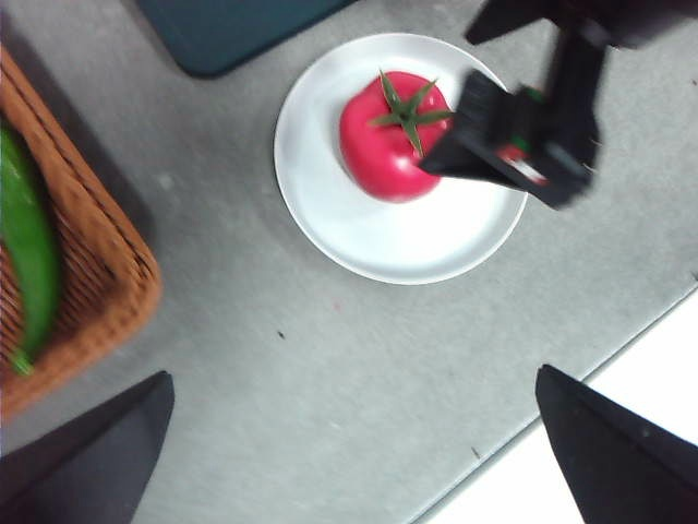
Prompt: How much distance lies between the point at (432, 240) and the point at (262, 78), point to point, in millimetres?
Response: approximately 176 mm

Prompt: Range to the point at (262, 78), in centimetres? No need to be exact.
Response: approximately 37 cm

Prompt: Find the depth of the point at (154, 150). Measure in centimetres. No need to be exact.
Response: approximately 35 cm

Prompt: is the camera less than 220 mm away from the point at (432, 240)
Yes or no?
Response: no

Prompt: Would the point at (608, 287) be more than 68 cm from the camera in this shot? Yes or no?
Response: no

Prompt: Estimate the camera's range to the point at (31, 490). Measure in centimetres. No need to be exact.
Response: approximately 8 cm

